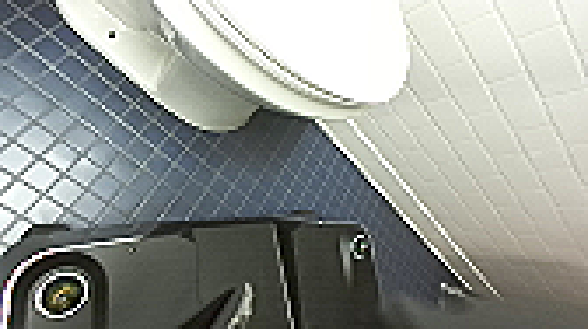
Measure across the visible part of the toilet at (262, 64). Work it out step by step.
True span ~ 63.1 cm
Edges: (113, 64), (407, 64)
Apparent span = 407 - 113 = 294 px
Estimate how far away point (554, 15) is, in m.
0.560
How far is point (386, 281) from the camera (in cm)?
119.6
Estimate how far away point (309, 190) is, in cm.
102.5
